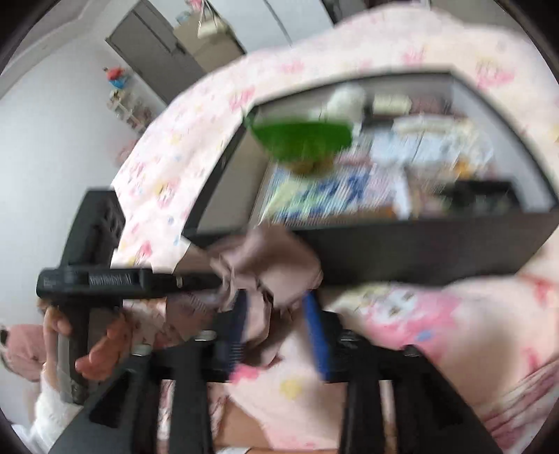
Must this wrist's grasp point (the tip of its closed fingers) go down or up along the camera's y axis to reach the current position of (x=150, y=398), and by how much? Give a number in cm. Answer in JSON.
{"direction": "down", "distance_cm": 1.9}

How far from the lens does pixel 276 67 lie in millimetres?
486

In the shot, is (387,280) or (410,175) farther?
(410,175)

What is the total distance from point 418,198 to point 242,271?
156 millimetres

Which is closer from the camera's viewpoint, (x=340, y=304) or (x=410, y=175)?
(x=340, y=304)

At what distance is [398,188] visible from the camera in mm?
168

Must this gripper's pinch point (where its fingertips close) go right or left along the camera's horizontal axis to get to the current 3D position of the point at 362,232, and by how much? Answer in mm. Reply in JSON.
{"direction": "right", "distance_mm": 46}

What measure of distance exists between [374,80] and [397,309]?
0.268 meters

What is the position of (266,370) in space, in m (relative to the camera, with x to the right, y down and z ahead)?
(-0.008, 0.100, 0.144)

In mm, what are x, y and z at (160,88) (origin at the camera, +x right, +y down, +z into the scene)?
(-1549, -1997, 2033)

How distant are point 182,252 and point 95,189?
16.2 cm

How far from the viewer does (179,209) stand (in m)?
0.388

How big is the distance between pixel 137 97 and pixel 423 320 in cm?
304.1

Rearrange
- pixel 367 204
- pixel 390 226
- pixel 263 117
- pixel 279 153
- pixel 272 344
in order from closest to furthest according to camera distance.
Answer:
pixel 390 226
pixel 272 344
pixel 367 204
pixel 279 153
pixel 263 117

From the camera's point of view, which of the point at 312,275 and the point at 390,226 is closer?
the point at 390,226

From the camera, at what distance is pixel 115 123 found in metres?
1.713

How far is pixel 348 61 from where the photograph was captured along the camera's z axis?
38.5 cm

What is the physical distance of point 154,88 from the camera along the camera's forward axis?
6.630 ft

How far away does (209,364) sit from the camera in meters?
0.067

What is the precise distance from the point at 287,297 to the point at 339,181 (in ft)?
0.419

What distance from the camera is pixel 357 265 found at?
0.137 m

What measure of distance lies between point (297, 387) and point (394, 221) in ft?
0.419

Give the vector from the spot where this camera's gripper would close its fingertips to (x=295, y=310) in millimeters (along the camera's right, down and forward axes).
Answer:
(13, 18, 27)

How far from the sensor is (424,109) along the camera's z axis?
0.184m

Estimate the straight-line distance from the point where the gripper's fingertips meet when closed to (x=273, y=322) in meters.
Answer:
0.042

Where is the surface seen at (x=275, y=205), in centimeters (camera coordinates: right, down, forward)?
(-0.2, -3.5, 22.8)

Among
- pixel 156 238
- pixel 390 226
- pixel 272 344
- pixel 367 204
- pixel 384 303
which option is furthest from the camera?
pixel 156 238
